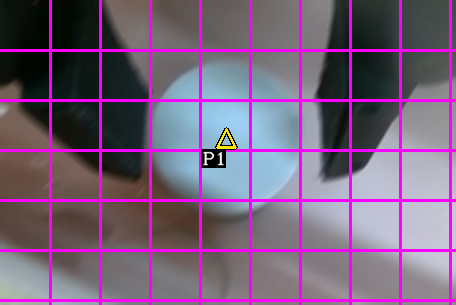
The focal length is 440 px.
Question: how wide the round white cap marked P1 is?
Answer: 40 millimeters.

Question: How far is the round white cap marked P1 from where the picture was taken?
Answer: 113 millimeters.

